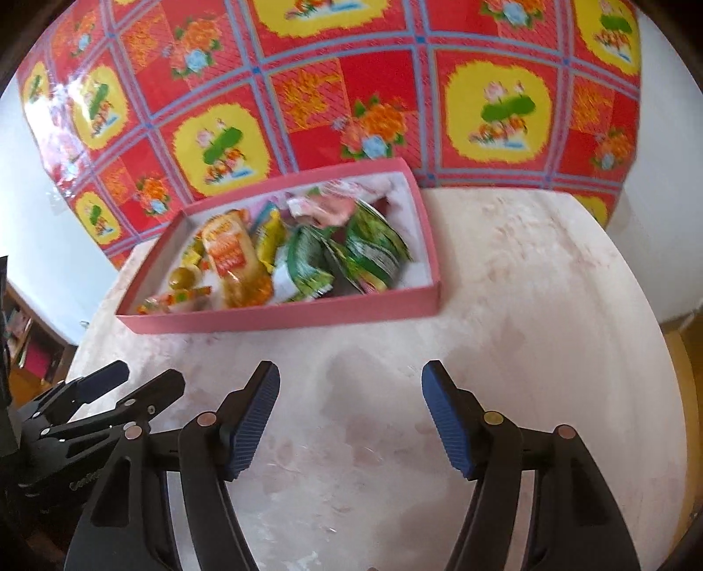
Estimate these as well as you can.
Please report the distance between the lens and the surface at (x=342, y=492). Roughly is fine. Somewhere near 0.11m.
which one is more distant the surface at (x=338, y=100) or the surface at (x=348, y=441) The surface at (x=338, y=100) is the farther one.
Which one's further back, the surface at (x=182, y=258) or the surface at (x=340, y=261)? The surface at (x=182, y=258) is further.
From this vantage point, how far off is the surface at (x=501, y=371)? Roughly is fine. I'd estimate 0.13m.
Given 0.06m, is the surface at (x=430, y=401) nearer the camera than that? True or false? false
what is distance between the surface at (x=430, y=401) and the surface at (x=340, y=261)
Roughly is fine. About 0.10m.
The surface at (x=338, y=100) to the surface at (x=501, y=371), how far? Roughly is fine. 0.25m
